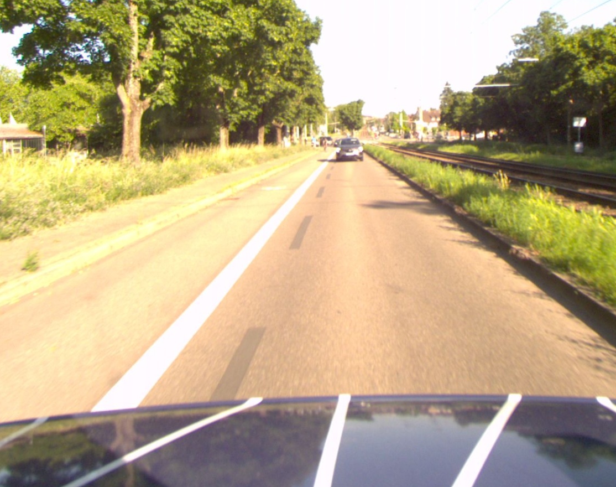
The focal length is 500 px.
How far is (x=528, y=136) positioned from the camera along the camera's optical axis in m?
66.2

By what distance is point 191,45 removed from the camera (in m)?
16.2

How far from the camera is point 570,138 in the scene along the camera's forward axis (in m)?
50.4

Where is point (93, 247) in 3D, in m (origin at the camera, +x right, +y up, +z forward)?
(-3.29, 0.00, 8.22)

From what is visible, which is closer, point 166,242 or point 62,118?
point 166,242

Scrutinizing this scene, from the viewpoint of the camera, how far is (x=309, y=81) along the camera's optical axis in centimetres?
4099

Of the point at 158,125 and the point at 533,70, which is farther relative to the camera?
the point at 533,70

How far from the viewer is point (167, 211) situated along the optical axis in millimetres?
11781

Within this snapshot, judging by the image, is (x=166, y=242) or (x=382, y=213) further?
(x=382, y=213)

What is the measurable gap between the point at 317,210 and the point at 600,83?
3620 cm

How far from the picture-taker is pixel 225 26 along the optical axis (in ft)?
52.7

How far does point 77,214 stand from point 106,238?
1370mm

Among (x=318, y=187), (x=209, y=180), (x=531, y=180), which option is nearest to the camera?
(x=318, y=187)

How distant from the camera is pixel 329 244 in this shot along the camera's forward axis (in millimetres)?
8067

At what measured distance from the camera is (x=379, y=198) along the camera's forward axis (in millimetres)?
13367

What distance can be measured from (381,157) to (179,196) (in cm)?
1850

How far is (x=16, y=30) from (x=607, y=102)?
50208 millimetres

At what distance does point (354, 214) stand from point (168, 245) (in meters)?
3.87

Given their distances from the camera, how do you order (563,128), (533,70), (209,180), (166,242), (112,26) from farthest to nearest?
(563,128), (533,70), (209,180), (112,26), (166,242)

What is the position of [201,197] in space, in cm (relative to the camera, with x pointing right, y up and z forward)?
(-293, 132, 1426)

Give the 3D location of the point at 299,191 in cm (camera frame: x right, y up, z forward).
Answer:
(-22, 164, 1572)

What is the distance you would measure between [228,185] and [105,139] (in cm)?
3436

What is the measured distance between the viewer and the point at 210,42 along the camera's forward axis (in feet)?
53.7
